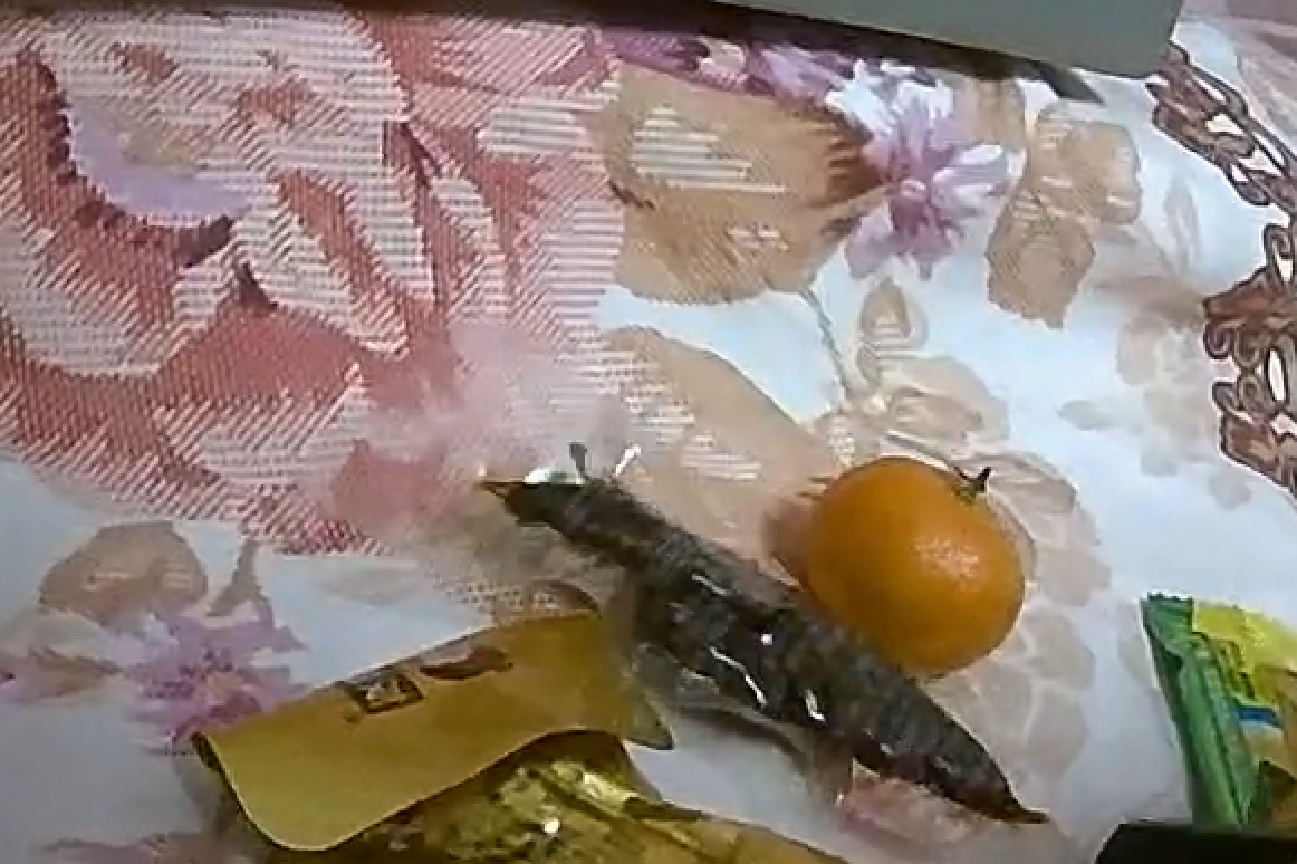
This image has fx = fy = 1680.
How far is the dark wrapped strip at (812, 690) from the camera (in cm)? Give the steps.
True size ≈ 9.1 cm
Edge pixels: (503, 505), (1030, 820)
Size in the image = sqrt((1030 - 503)^2 + (820 - 505)^2) = 614 px
Distance = focal length * true size / size in the image = 1680 * 9.1 / 614 = 24.9 cm
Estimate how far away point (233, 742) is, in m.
0.20
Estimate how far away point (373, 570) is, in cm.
24.0
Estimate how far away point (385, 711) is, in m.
0.21
